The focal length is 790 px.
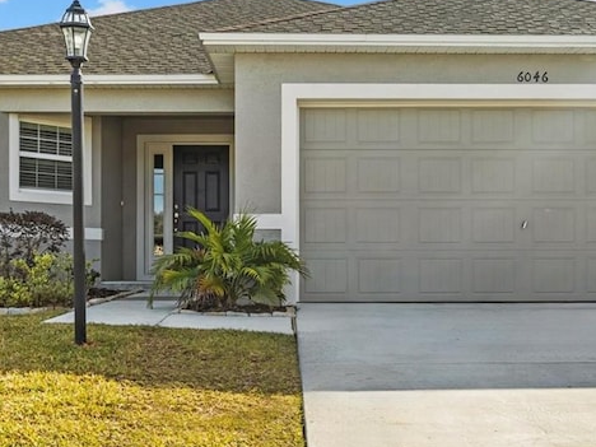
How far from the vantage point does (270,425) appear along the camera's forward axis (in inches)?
179

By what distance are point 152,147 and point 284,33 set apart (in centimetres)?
460

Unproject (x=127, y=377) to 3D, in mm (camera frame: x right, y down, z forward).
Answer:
(-1197, 1086, 5480)

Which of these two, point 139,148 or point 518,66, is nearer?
point 518,66

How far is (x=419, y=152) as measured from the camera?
32.6 feet

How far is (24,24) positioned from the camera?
49.4 feet

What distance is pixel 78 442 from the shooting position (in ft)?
13.4

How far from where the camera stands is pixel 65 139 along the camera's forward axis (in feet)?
42.1

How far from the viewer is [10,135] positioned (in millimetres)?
12233

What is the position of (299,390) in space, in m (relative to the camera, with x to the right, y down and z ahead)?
(0.01, 1.17, 5.42)

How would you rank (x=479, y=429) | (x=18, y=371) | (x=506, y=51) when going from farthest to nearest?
(x=506, y=51) → (x=18, y=371) → (x=479, y=429)

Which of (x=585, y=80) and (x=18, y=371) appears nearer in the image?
(x=18, y=371)

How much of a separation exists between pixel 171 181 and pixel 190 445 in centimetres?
984

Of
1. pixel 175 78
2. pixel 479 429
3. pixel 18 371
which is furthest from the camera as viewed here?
pixel 175 78

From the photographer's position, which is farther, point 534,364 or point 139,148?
point 139,148

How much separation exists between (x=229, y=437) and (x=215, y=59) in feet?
23.0

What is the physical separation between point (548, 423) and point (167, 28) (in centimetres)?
1184

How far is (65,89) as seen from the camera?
1196cm

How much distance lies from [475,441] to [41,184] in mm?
9792

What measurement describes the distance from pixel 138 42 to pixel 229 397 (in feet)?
32.5

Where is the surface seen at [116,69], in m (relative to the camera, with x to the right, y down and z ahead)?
(-2.74, -2.31, 12.20)

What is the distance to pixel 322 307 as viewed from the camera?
31.0 ft

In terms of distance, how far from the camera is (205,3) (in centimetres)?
1682
